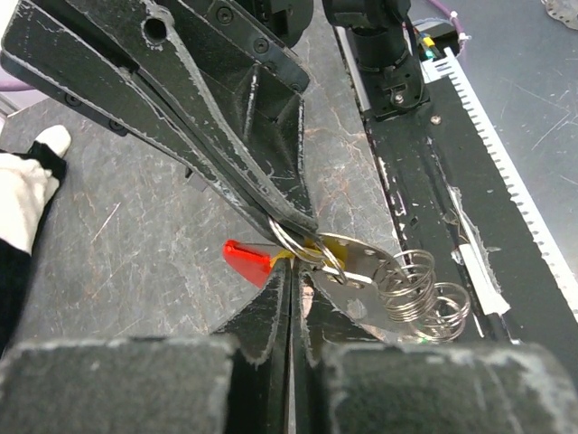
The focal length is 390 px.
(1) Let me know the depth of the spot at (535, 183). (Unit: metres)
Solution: 0.376
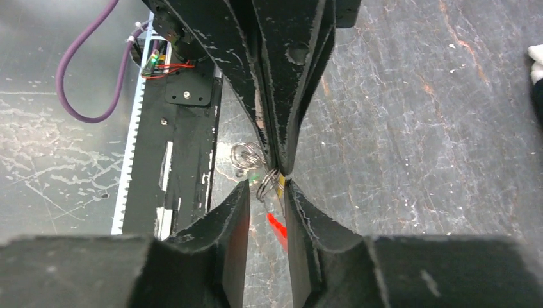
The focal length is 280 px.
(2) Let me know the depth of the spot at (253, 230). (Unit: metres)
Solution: 0.389
